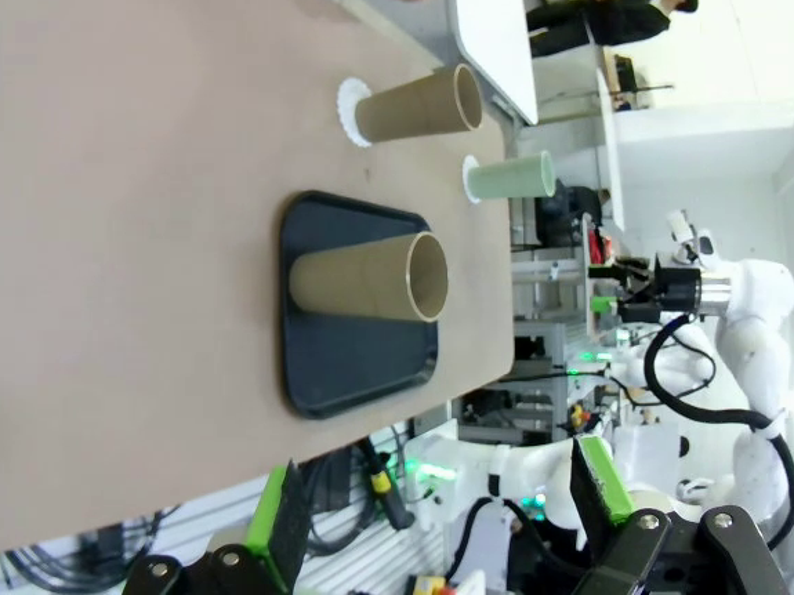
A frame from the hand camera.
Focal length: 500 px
[INFO] the tan cup at x=392, y=278 breadth: 0.072 m
[INFO] farther from lens, the pale mint green tumbler or the tan cup at x=392, y=278: the pale mint green tumbler
[INFO] physical length of the tan cup at x=392, y=278: 0.168 m
